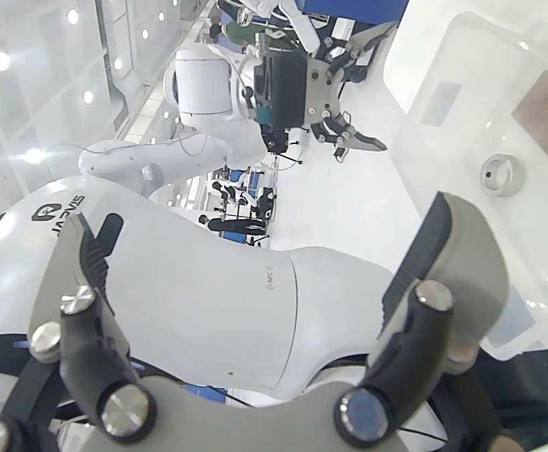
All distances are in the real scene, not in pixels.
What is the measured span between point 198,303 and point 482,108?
451 mm

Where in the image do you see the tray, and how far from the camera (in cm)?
(473, 56), 38.3 cm

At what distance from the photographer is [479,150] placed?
432mm

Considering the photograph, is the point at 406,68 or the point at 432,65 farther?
the point at 406,68

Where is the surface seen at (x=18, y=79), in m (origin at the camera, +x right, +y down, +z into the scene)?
(-2.945, -1.693, 3.233)

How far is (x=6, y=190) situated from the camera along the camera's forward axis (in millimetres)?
3410

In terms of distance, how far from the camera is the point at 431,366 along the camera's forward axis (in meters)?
0.072

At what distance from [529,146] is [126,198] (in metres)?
0.501

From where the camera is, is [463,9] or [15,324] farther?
[463,9]

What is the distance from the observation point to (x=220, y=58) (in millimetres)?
379

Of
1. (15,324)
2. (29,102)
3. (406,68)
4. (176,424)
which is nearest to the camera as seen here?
(176,424)

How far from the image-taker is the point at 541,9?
0.348 m

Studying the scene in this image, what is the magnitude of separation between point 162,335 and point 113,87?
5.879 m

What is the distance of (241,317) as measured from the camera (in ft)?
1.458

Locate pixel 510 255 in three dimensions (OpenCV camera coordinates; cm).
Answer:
(26.5, 3.2, 38.0)

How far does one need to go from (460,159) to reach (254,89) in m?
0.304

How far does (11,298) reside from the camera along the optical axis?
32.1 cm

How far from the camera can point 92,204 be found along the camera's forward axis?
0.403m

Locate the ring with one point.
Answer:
(499,175)
